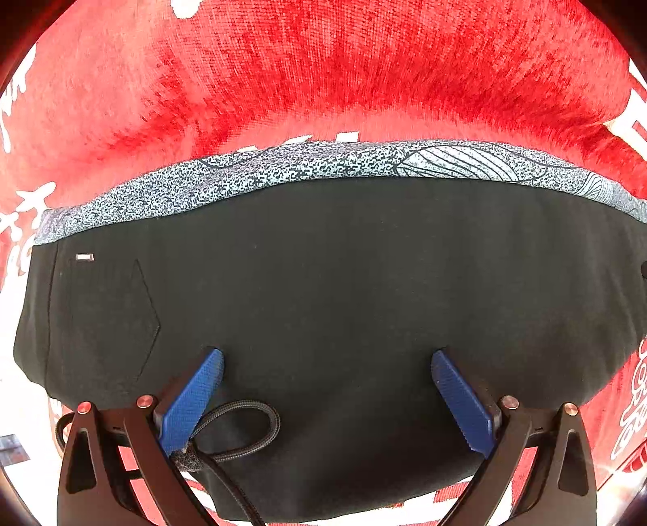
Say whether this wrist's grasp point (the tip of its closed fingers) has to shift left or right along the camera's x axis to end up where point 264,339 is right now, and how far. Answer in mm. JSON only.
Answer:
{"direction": "left", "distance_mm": 29}

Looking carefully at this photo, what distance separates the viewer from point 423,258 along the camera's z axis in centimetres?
11.4

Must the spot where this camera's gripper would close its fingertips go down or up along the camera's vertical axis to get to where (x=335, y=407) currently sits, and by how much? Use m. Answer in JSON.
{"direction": "down", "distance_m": 0.024}

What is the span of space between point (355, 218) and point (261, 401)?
102 mm

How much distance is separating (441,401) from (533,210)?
12.7 centimetres

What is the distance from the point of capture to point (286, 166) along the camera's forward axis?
0.14 m

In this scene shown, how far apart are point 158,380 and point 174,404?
6.6cm

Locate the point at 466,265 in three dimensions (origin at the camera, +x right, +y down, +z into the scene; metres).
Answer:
(0.070, -0.005, 0.110)

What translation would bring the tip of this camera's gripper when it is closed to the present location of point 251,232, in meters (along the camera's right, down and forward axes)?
(-0.040, -0.058, 0.001)

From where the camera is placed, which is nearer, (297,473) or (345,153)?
(297,473)

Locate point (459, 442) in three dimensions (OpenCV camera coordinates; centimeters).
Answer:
(6.7, 8.3, 9.0)

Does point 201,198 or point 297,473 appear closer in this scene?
point 297,473

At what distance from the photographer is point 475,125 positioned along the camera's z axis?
14.1 centimetres

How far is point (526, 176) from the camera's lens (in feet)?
0.38

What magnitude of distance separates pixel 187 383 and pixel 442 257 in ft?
0.41

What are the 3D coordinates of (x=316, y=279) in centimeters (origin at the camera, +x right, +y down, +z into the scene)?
(-0.4, 0.2, 11.8)

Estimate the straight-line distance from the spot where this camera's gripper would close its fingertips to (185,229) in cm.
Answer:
11.0

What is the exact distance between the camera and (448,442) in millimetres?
91

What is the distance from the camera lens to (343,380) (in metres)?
0.10

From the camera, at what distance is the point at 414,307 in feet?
0.35

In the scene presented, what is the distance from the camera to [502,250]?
4.31 inches

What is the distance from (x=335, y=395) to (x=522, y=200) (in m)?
0.16

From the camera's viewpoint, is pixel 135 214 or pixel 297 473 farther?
pixel 135 214

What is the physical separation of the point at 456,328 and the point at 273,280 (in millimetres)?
91

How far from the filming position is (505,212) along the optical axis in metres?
0.12
